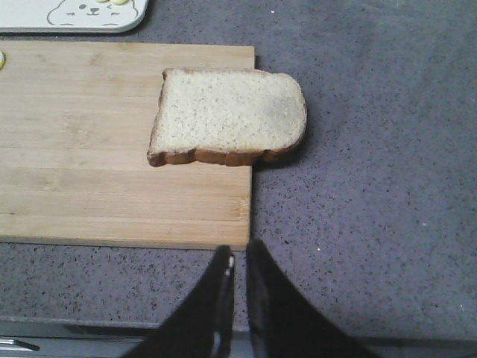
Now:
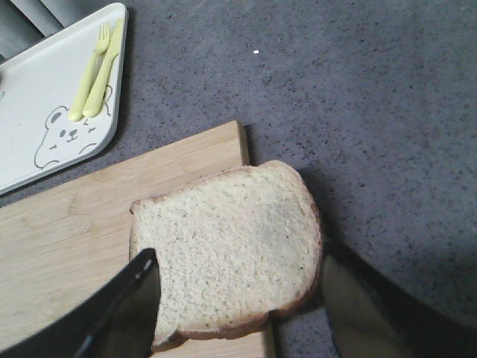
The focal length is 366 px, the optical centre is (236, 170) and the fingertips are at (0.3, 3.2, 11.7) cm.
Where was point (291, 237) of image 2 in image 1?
[287, 117]
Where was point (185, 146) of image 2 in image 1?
[208, 50]
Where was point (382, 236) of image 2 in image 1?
[334, 141]
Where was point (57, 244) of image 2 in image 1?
[77, 81]
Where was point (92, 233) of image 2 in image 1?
[115, 82]
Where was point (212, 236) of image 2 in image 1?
[230, 104]
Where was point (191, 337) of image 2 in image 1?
[201, 157]
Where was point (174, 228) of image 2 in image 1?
[201, 92]
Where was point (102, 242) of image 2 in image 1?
[125, 90]
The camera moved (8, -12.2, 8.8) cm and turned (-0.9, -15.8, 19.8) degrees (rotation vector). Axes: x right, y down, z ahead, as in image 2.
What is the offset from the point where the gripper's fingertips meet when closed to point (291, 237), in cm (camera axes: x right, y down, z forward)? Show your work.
In image 1: (287, 117)
Lens distortion: small
With the camera's turn undone = (287, 117) rotated by (0.9, 15.8, -19.8) degrees = (370, 74)
Shift in y = 74 - 237 = -163 px
Pixels from centre = 74 - 170 = -96 px
Depth = (focal length × move down - pixels from centre × move ahead) / shift = (366 × (-12.2) - (-96) × 8.8) / (-163) = (-4465.2 - (-844.8)) / (-163) = -3620.4 / (-163) = 22.2 cm
Right of the camera = (x - centre x) × depth / focal length = (291 - 236) × 22.2 / 366 = 3.3 cm
Down from the camera = (y - centre y) × depth / focal length = (237 - 170) × 22.2 / 366 = 4.1 cm
Offset = (right, down, depth) - fingertips = (3.3, 4.1, 22.2) - (0.3, 3.2, 11.7) = (3.0, 0.9, 10.5) cm
Would the fingertips close on that exact spot? no
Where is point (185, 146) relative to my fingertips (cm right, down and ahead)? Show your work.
In image 1: (208, 50)
Lens distortion: small
With the camera's turn undone = (208, 50) rotated by (0.9, 15.8, -19.8) degrees = (267, 43)
Shift in y = 43 - 146 = -103 px
Pixels from centre = 43 - 170 = -127 px
Depth = (focal length × move down - pixels from centre × move ahead) / shift = (366 × (-12.2) - (-127) × 8.8) / (-103) = (-4465.2 - (-1117.6)) / (-103) = -3347.6 / (-103) = 32.5 cm
Right of the camera = (x - centre x) × depth / focal length = (185 - 236) × 32.5 / 366 = -4.5 cm
Down from the camera = (y - centre y) × depth / focal length = (146 - 170) × 32.5 / 366 = -2.1 cm
Offset = (right, down, depth) - fingertips = (-4.5, -2.1, 32.5) - (0.3, 3.2, 11.7) = (-4.8, -5.3, 20.8) cm
Would the fingertips close on that exact spot? no
